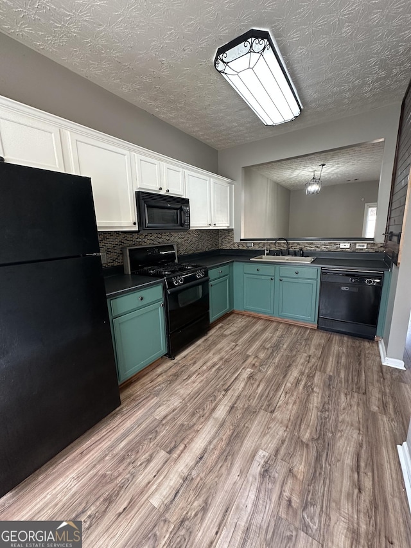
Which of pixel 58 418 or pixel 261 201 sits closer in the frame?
pixel 58 418

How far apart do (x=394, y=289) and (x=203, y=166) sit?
297cm

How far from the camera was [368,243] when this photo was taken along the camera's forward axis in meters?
2.86

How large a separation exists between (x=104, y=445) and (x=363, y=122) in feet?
13.4

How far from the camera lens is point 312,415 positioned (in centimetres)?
160

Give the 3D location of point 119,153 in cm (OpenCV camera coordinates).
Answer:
(-78, -110, 198)

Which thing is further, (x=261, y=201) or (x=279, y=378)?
(x=261, y=201)

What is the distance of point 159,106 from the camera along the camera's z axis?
2.42 metres

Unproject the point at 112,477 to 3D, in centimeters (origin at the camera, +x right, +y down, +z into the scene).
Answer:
(-53, 116, 124)

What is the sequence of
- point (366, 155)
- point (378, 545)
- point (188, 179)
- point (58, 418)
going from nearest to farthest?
point (378, 545) → point (58, 418) → point (188, 179) → point (366, 155)

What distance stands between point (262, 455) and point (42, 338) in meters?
1.47

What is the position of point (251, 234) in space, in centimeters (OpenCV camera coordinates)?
(105, -91, 496)

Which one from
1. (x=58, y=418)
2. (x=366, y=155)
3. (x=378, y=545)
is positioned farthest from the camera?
(x=366, y=155)

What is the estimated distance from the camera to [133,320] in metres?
1.91

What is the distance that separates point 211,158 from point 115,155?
2125 millimetres

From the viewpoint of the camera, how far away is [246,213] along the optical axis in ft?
15.1

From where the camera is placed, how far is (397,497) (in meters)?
1.10

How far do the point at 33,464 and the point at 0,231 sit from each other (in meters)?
1.29

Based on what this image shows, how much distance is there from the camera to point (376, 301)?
246cm

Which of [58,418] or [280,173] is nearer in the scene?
[58,418]

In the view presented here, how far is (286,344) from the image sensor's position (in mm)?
2582

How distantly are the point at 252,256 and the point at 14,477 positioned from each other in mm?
3389

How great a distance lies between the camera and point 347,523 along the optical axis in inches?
39.8
